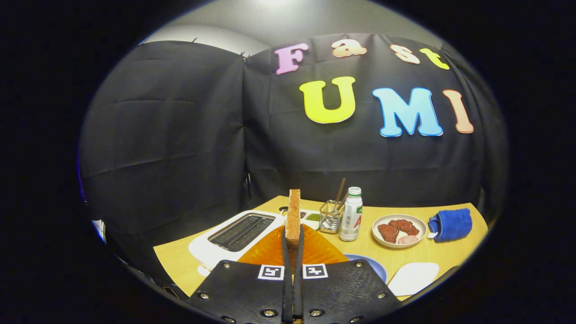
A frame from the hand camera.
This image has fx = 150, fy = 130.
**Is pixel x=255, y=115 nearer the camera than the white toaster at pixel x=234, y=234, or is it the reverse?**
the white toaster at pixel x=234, y=234

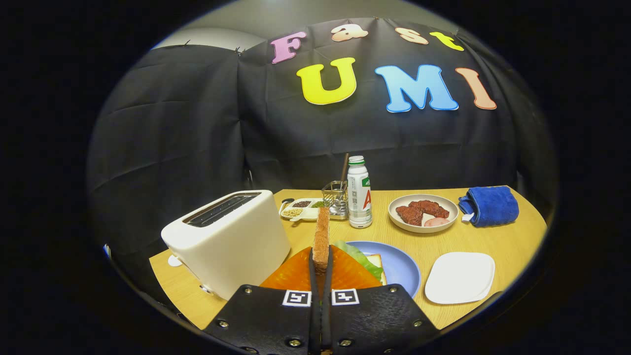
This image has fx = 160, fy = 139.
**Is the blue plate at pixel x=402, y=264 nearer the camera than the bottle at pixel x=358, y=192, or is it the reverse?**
the blue plate

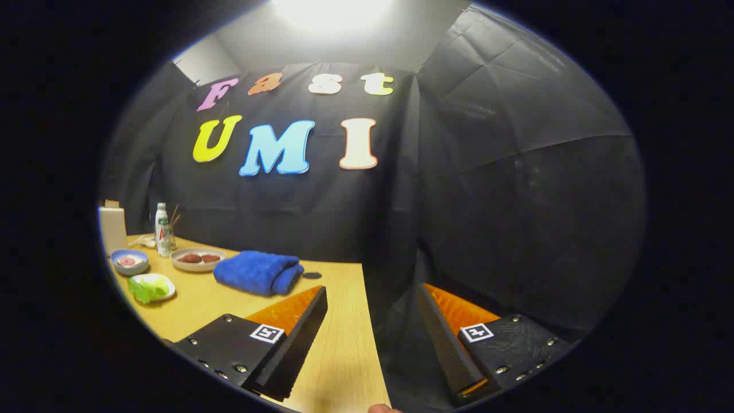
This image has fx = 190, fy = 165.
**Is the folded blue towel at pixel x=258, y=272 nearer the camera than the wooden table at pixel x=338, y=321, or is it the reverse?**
the wooden table

